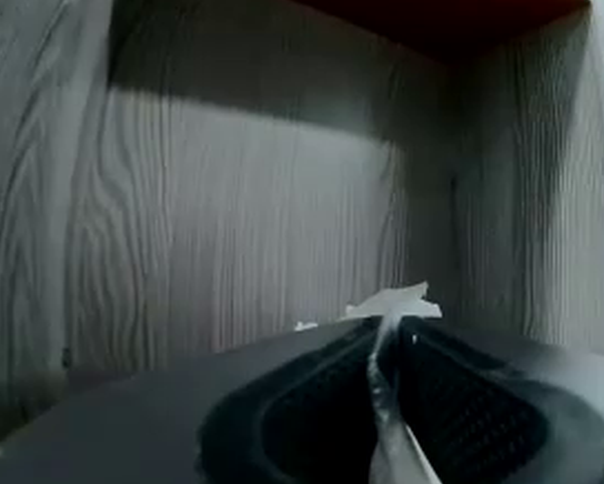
Q: Which is at a greater distance from the camera, pixel (x=223, y=267) or pixel (x=423, y=127)?
A: Pixel (x=423, y=127), I'd say.
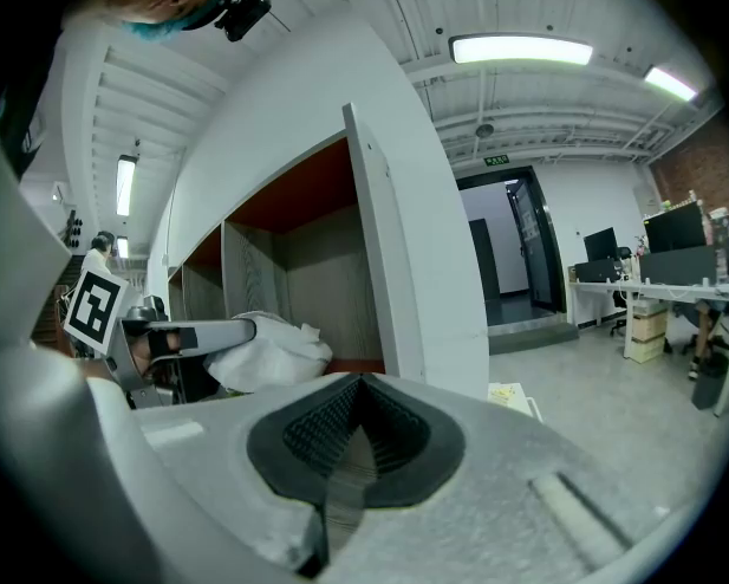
Q: Which is at a greater distance from the camera, pixel (x=232, y=268) or pixel (x=392, y=242)?
A: Pixel (x=232, y=268), I'd say.
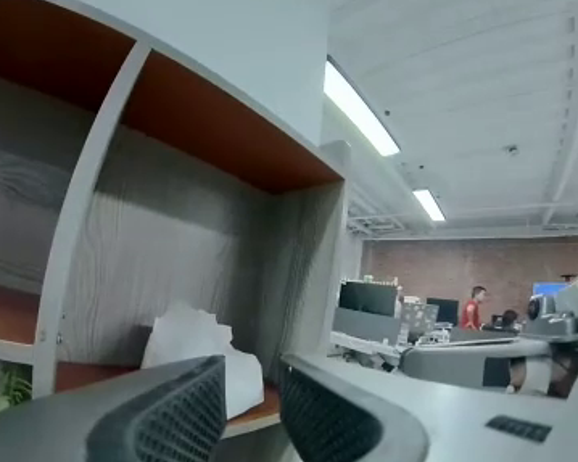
Q: Which is at a greater distance from the camera, pixel (x=140, y=354) or pixel (x=387, y=250)?
A: Pixel (x=387, y=250), I'd say.
